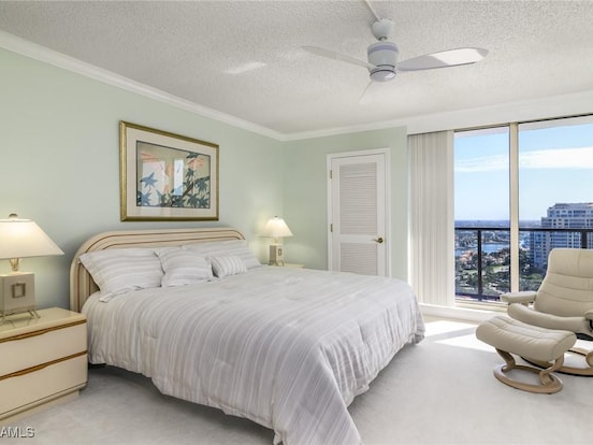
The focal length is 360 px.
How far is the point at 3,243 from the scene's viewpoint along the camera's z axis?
2.37 meters

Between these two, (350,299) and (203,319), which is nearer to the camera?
(203,319)

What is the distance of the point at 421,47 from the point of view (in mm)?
2740

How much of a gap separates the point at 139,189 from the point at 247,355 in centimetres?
231

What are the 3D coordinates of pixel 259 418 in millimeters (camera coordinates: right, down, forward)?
(-199, 1066, 1955)

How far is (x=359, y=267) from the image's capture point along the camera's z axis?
512 cm

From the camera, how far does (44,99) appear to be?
294 cm

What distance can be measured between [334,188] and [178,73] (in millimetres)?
2724

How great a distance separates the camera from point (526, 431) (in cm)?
207

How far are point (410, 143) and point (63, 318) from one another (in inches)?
170

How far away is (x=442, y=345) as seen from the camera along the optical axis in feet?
11.7

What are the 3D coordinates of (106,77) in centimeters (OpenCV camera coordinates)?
(-173, -132, 333)

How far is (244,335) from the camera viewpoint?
208 cm

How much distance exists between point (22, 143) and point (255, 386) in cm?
254

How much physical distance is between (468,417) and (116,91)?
154 inches

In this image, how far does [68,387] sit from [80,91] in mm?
2375

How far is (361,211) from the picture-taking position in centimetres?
509

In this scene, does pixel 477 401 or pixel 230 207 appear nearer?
pixel 477 401

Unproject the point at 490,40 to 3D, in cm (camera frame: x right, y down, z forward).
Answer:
(145, -136, 264)

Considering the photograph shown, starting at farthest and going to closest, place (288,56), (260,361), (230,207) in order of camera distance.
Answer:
(230,207), (288,56), (260,361)

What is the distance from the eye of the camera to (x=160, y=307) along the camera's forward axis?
8.21 ft

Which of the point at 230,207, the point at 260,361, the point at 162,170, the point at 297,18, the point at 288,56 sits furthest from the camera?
the point at 230,207

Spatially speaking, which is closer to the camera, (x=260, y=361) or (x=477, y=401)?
(x=260, y=361)
